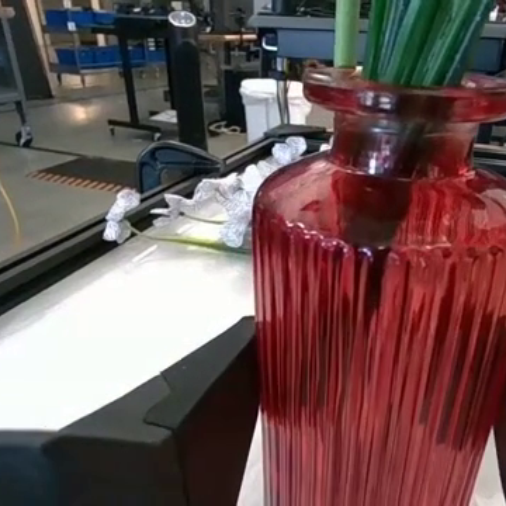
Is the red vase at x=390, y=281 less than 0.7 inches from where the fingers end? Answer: no
